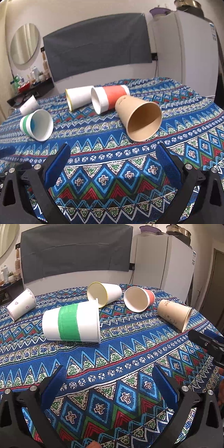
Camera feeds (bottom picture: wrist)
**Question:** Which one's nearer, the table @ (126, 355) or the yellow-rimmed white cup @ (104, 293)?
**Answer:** The table.

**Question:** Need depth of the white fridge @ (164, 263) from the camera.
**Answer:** 0.665 m.

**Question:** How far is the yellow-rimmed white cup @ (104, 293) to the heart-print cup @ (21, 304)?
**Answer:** 0.243 m.

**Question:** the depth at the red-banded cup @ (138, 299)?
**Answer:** 0.271 m.

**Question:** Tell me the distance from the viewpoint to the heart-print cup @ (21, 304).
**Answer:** 0.210 m.

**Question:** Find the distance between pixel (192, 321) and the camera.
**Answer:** 0.303 m.

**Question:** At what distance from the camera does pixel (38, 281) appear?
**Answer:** 0.763 m.

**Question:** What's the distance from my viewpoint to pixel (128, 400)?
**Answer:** 0.115 m.

